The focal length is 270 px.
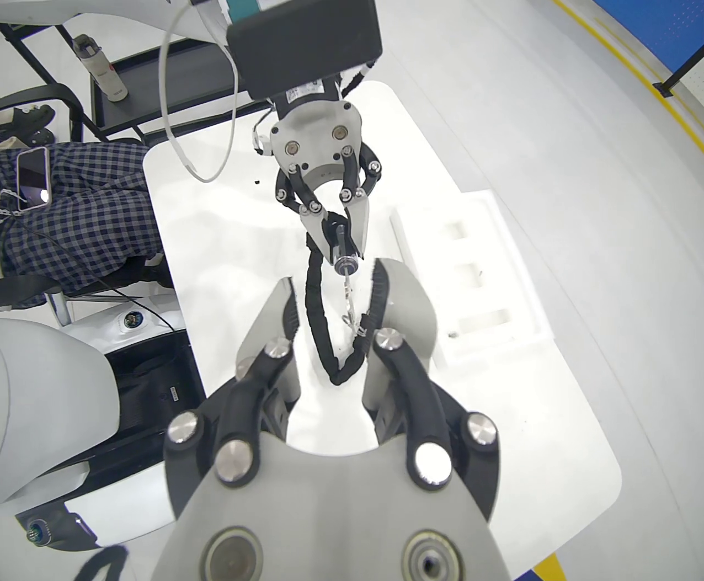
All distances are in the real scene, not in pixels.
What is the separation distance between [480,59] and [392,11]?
680mm

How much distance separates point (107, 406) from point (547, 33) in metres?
2.996

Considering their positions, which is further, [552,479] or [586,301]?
[586,301]

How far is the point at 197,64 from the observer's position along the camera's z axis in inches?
32.88

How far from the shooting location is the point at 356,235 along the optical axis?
205mm

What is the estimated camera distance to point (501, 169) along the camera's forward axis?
1.326 m

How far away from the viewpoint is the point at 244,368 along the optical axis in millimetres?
82

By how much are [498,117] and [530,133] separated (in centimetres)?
20.2

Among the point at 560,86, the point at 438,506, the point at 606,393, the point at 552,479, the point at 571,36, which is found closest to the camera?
the point at 438,506

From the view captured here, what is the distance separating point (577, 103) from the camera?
151.2cm

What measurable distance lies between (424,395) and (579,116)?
224.6cm

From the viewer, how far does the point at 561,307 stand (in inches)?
45.86

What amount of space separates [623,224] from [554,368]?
1.438 metres

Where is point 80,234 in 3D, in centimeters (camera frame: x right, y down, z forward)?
(-57.7, -11.7, 50.5)

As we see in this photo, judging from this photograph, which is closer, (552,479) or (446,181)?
(552,479)

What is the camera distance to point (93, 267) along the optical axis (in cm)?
54.3

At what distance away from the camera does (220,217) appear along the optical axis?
49.9cm

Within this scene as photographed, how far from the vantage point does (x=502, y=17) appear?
1673mm

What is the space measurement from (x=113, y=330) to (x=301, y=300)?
567mm

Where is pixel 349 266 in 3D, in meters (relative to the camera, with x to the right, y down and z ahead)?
(-0.004, -0.018, 0.207)

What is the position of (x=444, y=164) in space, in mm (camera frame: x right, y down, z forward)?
(463, -636, 1301)

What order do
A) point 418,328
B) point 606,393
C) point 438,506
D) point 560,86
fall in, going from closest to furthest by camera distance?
point 438,506, point 418,328, point 606,393, point 560,86

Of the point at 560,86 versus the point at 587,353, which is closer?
the point at 587,353
